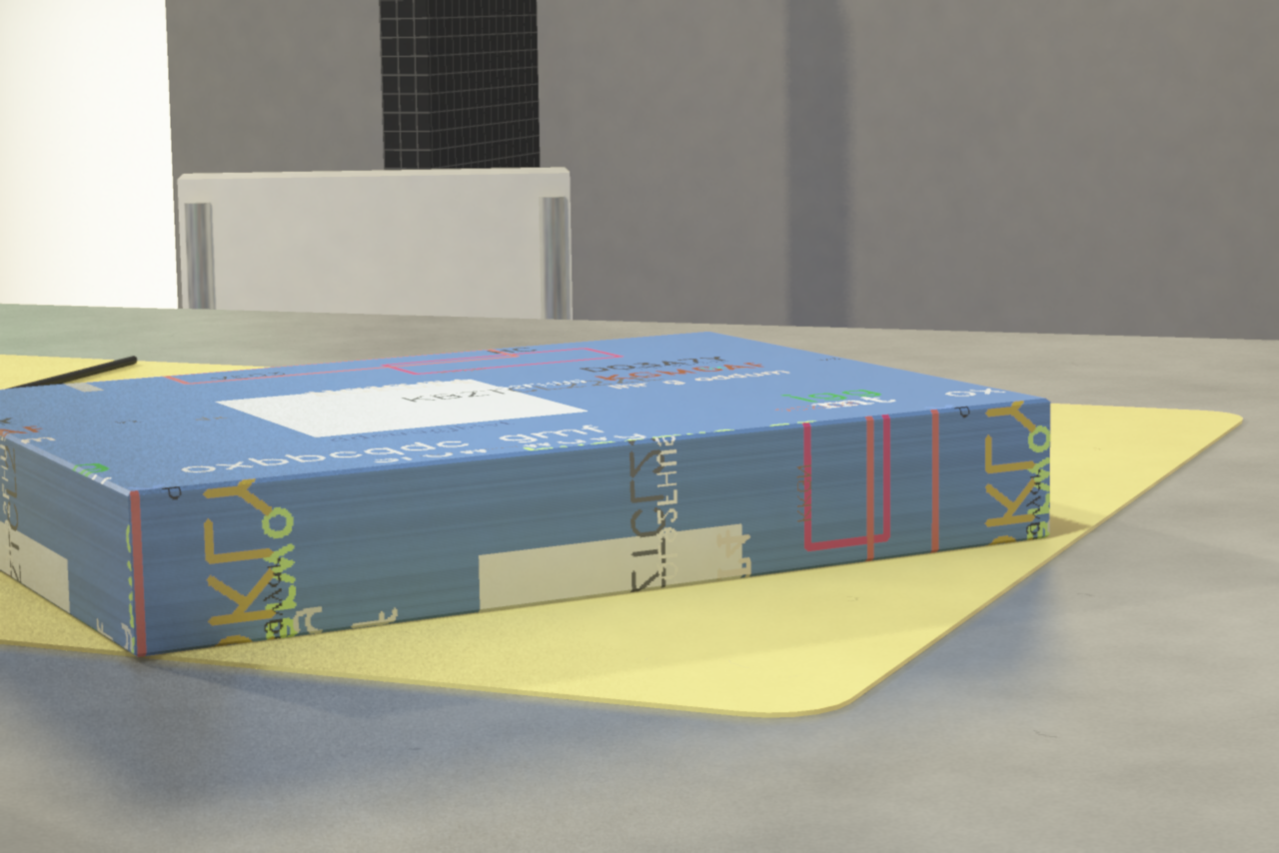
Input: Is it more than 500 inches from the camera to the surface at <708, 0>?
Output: no
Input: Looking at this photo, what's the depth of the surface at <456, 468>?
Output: 21.5 inches
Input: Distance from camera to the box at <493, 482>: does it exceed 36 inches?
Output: no
